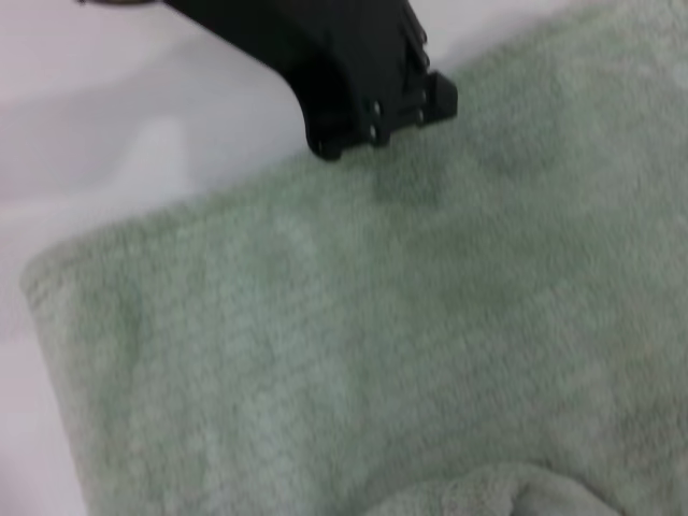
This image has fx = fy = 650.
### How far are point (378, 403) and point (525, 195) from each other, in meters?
0.117 metres

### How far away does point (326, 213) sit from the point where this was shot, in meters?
0.302 metres

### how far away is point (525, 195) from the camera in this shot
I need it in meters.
0.301 metres

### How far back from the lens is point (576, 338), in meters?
0.277 metres

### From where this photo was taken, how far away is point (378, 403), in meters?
0.271 metres

